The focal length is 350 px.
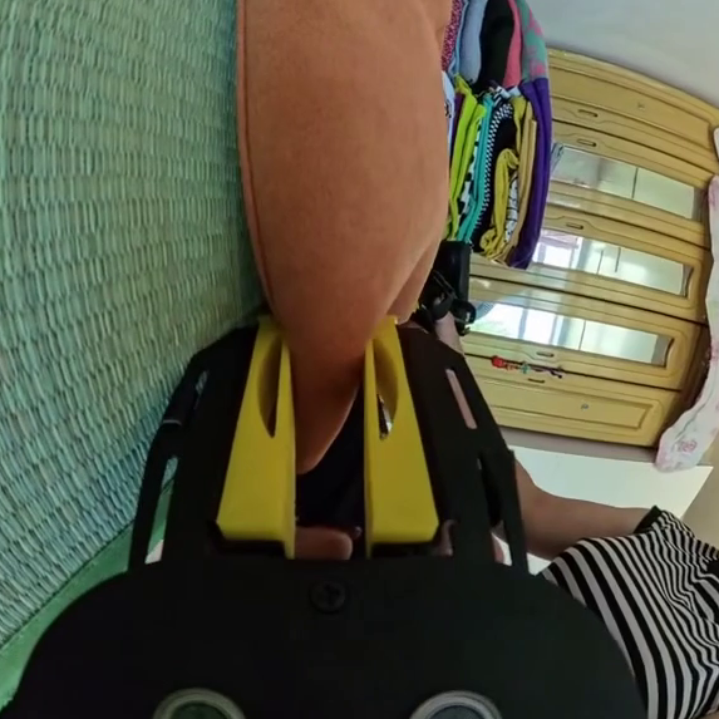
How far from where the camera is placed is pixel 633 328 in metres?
1.722

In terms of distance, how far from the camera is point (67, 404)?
0.088 m

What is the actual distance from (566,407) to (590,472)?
1.583ft

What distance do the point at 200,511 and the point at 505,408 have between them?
220.4 centimetres

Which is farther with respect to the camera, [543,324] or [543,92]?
[543,324]

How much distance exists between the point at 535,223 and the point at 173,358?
2.837 feet

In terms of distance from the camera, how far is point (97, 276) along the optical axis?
0.095 metres

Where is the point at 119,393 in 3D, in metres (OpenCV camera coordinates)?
(-0.088, 0.014, 0.111)

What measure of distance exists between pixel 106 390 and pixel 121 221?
61mm

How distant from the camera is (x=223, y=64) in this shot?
0.425 feet

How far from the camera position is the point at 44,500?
79mm

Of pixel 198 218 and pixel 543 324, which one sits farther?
pixel 543 324

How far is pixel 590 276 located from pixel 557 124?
82.3 centimetres

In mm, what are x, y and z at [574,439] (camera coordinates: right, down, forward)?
(1396, 536, 2043)

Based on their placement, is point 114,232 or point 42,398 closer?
point 42,398

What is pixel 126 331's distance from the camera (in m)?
0.112

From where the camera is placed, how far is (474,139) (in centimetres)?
69.7

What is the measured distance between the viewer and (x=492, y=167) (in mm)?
725

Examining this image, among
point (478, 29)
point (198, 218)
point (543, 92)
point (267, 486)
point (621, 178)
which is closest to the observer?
point (267, 486)

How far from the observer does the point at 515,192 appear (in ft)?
2.447

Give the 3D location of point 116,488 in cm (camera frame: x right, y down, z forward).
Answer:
(-9.1, 5.2, 11.0)

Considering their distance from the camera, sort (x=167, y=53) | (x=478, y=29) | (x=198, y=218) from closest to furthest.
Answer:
(x=167, y=53)
(x=198, y=218)
(x=478, y=29)

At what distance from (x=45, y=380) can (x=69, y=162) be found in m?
0.068
